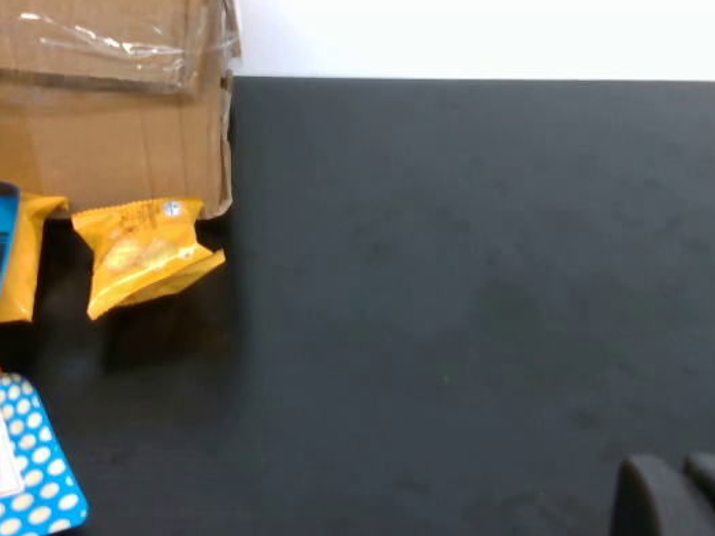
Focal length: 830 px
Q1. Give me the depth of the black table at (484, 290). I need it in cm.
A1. 47.2 cm.

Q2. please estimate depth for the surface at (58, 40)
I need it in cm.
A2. The surface at (58, 40) sits about 39.1 cm away.

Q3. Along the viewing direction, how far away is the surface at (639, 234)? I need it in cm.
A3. It's roughly 53.0 cm from the lens.

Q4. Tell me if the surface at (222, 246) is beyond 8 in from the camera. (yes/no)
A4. yes

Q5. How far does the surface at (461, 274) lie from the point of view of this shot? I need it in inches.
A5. Somewhere near 18.9 in.

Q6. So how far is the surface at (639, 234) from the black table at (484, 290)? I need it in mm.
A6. About 125 mm.

